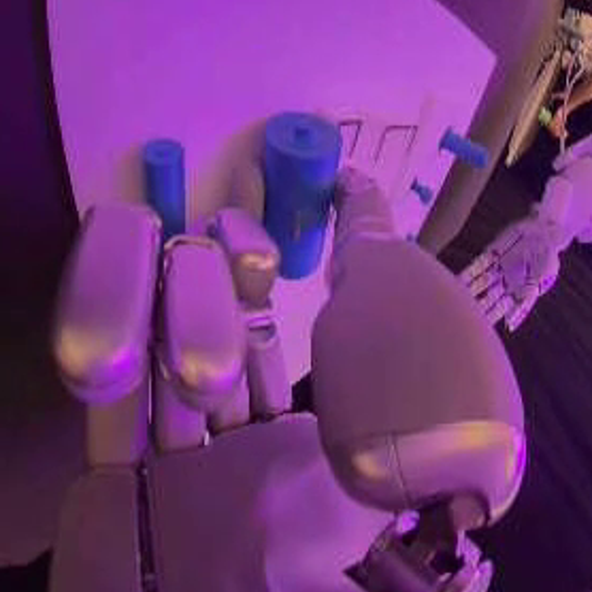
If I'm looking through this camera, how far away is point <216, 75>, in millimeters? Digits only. 86
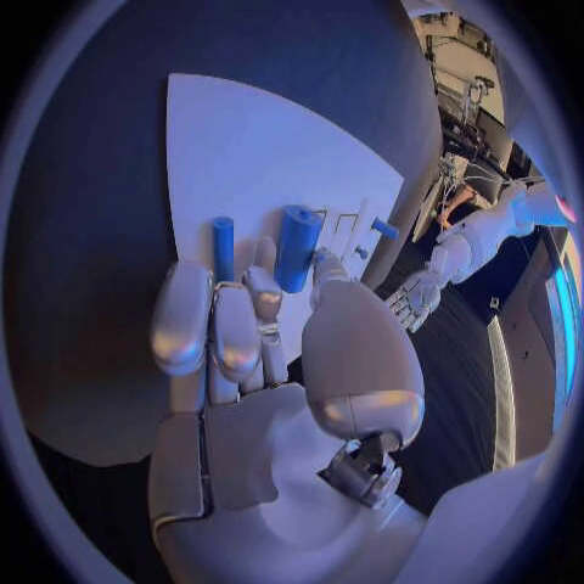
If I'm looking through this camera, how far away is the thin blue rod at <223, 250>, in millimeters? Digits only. 98
